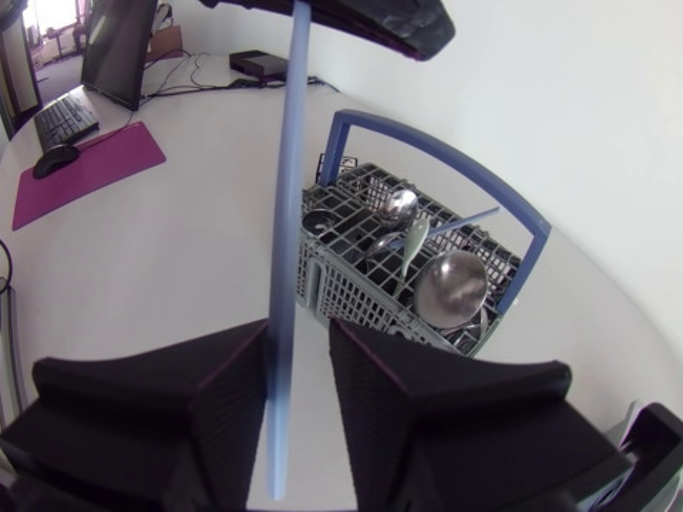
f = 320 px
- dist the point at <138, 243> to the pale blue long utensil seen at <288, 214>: 39.8 cm
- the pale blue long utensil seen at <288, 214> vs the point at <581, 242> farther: The point at <581, 242>
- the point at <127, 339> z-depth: 30.1 cm
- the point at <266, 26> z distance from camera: 94.3 cm
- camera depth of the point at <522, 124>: 54.1 cm
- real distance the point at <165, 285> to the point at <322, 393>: 22.9 cm
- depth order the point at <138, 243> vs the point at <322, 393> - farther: The point at <138, 243>
